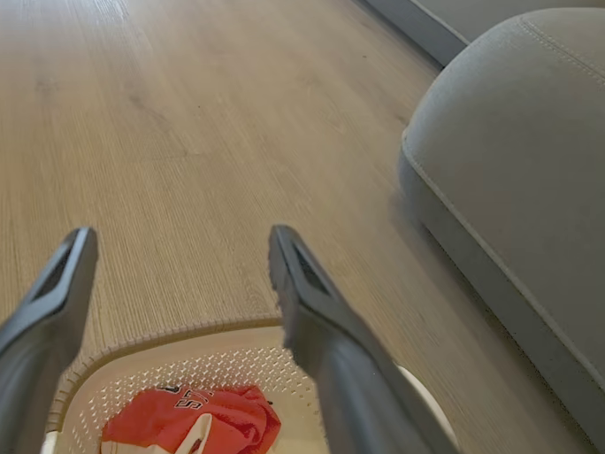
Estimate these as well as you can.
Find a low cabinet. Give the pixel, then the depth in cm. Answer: I don't see any low cabinet in this image.
What's the spatial distance between pixel <552, 259> and pixel <570, 3>? No need to be exact. Answer: 57cm.
Give the pixel coordinates of the seat. Answer: <590, 172>
